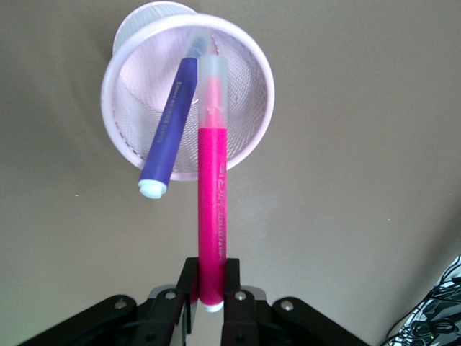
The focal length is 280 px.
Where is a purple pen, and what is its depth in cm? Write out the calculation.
Position in the image: (170, 137)
Edges: (162, 113), (185, 120)
Apparent size = sqrt((185 - 162)**2 + (120 - 113)**2) = 24 px
Physical size ~ 1.4 cm
Depth = focal length * physical size / apparent size = 280 * 1.4 / 24 = 16.3 cm
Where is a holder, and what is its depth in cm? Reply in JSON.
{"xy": [252, 122], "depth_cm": 17.5}
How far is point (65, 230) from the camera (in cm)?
28.1
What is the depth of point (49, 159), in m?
0.235
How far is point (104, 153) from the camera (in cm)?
24.8
